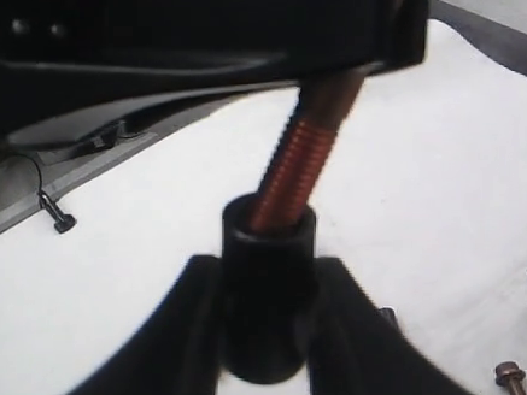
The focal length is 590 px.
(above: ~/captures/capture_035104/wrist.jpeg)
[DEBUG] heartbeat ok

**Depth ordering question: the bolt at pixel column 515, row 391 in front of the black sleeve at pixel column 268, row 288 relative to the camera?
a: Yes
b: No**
b

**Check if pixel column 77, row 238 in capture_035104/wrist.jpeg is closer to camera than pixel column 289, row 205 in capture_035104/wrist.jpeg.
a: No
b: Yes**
a

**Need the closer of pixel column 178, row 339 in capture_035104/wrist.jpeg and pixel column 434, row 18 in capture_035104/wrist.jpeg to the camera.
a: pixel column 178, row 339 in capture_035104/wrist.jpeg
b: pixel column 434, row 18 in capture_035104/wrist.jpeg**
a

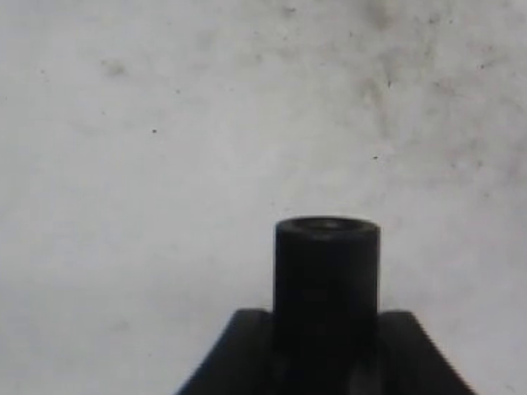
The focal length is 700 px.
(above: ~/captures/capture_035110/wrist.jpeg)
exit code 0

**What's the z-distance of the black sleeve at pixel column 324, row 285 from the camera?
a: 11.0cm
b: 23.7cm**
a

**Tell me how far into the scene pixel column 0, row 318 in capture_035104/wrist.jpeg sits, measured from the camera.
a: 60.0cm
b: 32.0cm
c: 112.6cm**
a

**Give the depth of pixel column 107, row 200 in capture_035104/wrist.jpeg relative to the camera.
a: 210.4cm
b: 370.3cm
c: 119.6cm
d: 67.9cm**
d

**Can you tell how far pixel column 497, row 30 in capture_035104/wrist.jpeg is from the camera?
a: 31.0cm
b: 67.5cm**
b

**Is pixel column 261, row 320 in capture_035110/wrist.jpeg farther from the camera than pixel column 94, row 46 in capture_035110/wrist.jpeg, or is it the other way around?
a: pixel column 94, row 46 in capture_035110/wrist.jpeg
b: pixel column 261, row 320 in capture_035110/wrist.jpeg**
a

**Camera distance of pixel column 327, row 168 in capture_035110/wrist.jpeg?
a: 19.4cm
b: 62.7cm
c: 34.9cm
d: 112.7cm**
c

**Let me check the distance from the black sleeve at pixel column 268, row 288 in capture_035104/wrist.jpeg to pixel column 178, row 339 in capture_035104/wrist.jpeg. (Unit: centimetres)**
2.6cm

